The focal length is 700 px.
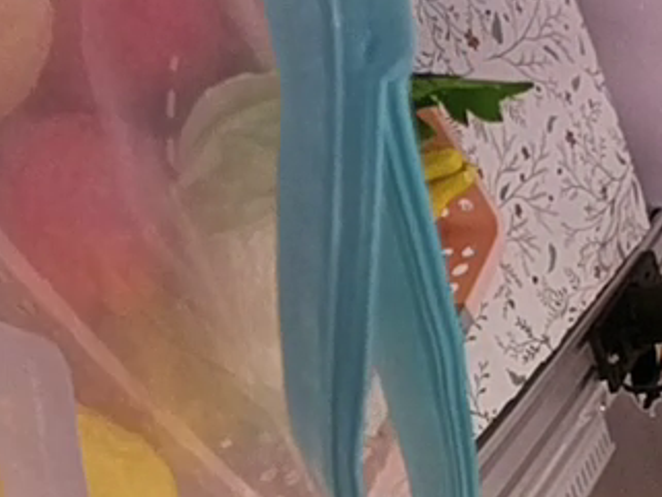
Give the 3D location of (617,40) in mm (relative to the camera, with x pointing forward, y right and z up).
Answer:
(758, 335, 248)

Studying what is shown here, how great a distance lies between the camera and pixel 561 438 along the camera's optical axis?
0.533 meters

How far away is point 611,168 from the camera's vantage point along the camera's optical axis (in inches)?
27.44

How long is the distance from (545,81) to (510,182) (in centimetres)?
14.4

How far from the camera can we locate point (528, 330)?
1.728 feet

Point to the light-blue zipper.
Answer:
(339, 203)

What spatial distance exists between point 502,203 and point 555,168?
108 mm

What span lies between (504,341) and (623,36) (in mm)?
459

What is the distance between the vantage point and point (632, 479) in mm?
622

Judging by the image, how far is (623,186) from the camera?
711mm

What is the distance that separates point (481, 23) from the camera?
55.7 cm

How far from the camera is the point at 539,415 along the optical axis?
0.517 meters

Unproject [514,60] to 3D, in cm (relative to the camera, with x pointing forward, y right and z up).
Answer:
(58.5, 15.9, 16.5)

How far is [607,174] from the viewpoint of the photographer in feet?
2.244
